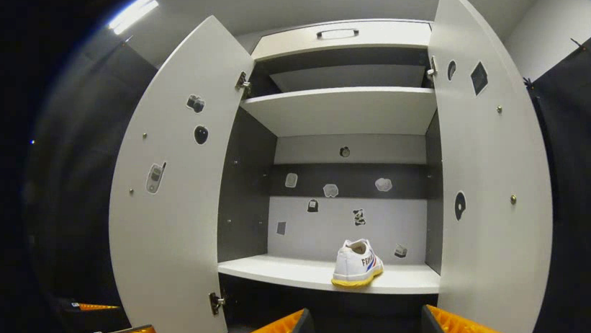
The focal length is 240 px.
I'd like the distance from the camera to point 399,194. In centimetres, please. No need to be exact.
Approximately 62 cm.
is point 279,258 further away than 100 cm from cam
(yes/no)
No.
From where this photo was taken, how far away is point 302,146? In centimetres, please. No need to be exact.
Approximately 78 cm.
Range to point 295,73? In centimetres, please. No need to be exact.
Approximately 68 cm.
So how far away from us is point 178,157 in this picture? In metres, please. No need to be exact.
Approximately 0.38 m.
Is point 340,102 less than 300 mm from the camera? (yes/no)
No.
